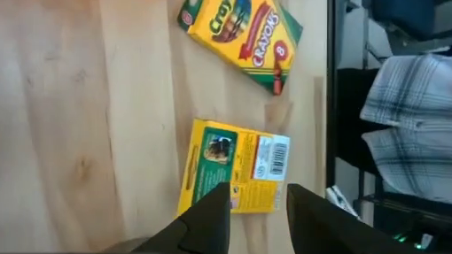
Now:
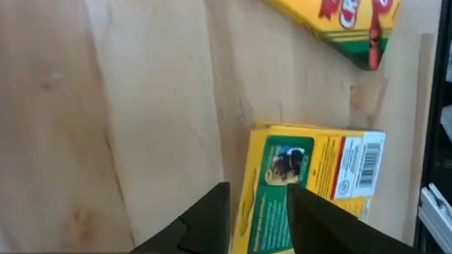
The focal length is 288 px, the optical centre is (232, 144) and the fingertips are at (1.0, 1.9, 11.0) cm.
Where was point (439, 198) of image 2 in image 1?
[340, 196]
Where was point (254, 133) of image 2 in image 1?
[196, 122]
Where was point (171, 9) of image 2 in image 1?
[149, 48]
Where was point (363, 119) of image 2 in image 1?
[276, 127]
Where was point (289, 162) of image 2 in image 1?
[220, 146]
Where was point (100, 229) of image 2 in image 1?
[95, 172]
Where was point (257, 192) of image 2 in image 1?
[199, 164]
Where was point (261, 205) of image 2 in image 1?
[201, 173]
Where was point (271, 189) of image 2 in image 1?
[208, 163]
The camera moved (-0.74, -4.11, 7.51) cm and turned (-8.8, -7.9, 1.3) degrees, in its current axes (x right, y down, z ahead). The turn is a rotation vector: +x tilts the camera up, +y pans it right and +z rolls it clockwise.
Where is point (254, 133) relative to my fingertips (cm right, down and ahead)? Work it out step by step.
Match in image 1: (196, 122)
Lens distortion: small
With the camera's turn undone = (196, 122) rotated by (8.8, 7.9, -1.3) degrees = (235, 77)
Disparity in y = 77 - 133 = -56 px
Pixels from centre = 77 - 144 = -67 px
Depth = (focal length · move down - pixels from centre · move ahead) / disparity = (288 · (-4.11) - (-67) · 7.51) / (-56) = (-1183.68 - (-503.17)) / (-56) = -680.51 / (-56) = 12.2 cm
Right of the camera = (x - centre x) · depth / focal length = (254 - 232) · 12.2 / 288 = 0.9 cm
Down from the camera = (y - centre y) · depth / focal length = (133 - 144) · 12.2 / 288 = -0.5 cm
Offset = (right, down, depth) - fingertips = (0.9, -0.5, 12.2) - (1.0, 1.9, 11.0) = (-0.1, -2.4, 1.2) cm
Between the fingers? no
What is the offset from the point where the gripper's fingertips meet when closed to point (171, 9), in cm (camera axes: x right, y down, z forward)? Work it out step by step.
Match in image 1: (149, 48)
Lens distortion: small
With the camera's turn undone = (149, 48) rotated by (8.8, 7.9, -1.3) degrees = (184, 1)
Disparity in x = 184 - 171 = 13 px
Pixels from centre = 184 - 232 = -48 px
Depth = (focal length · move right - pixels from centre · move ahead) / disparity = (288 · (-0.74) - (-48) · 7.51) / 13 = (-213.12 - (-360.48)) / 13 = 147.36 / 13 = 11.3 cm
Right of the camera = (x - centre x) · depth / focal length = (171 - 232) · 11.3 / 288 = -2.4 cm
Down from the camera = (y - centre y) · depth / focal length = (9 - 144) · 11.3 / 288 = -5.3 cm
Offset = (right, down, depth) - fingertips = (-2.4, -5.3, 11.3) - (1.0, 1.9, 11.0) = (-3.4, -7.2, 0.3) cm
Between the fingers? no
